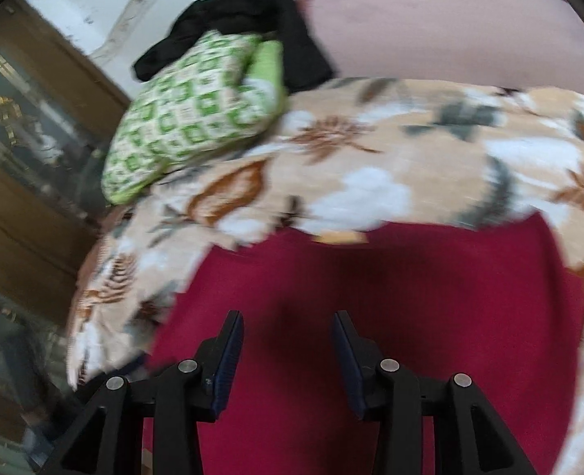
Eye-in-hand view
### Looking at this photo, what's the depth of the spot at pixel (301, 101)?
That's 37.3 cm.

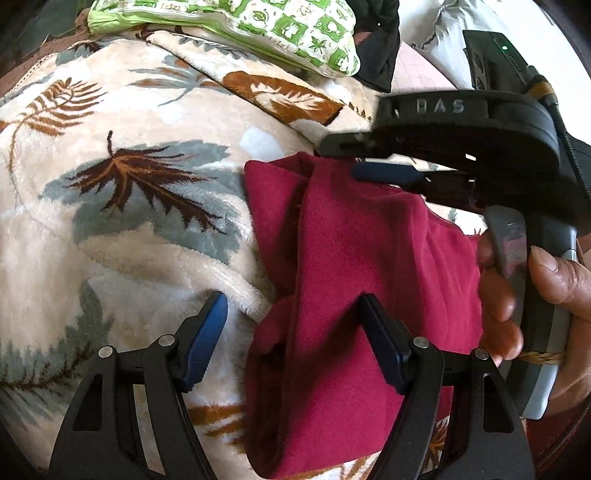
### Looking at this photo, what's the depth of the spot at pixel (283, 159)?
That's 18.0 cm.

